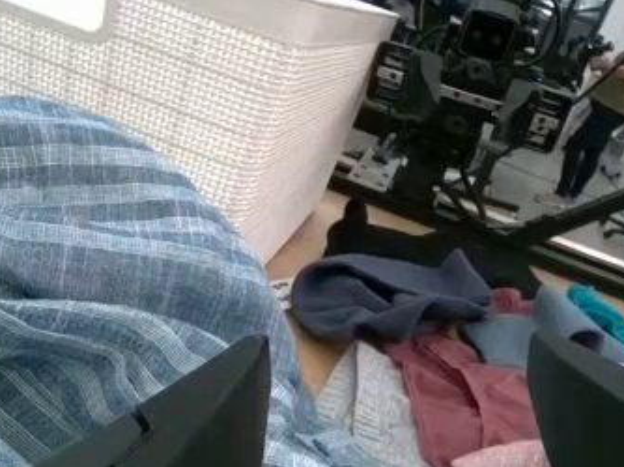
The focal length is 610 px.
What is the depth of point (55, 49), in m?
0.32
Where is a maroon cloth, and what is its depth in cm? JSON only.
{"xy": [469, 395], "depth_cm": 39.7}
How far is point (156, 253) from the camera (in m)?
0.23
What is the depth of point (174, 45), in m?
0.31
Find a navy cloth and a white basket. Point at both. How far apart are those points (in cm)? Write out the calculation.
Navy cloth: at (374, 297), depth ≈ 45.2 cm
White basket: at (215, 53), depth ≈ 30.5 cm
Gap in the image plane ≈ 16.2 cm
Depth gap = 45.2 - 30.5 = 14.7 cm
Distance = sqrt(gap in the image plane^2 + depth gap^2) = sqrt(16.2^2 + 14.7^2) = 21.9 cm
